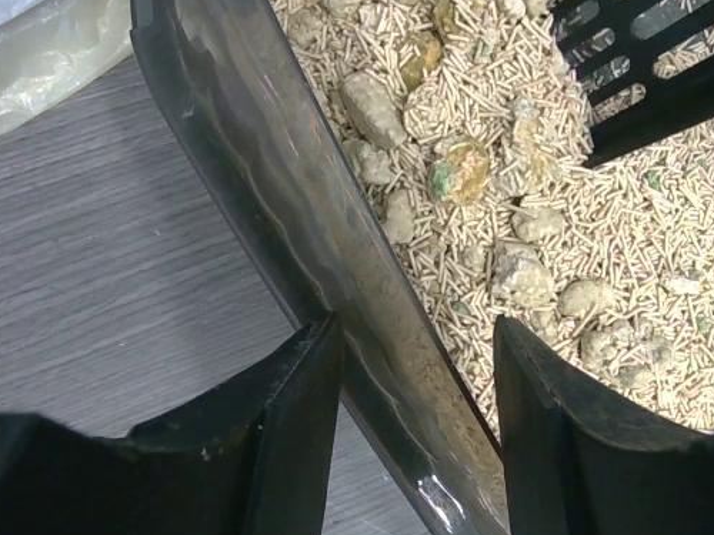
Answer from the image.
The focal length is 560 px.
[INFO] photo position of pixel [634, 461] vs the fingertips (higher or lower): lower
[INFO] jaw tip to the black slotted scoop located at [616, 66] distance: 127 mm
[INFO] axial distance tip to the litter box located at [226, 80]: 13 mm
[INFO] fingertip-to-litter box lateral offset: left 36 mm
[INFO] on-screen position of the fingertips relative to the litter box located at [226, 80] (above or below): below
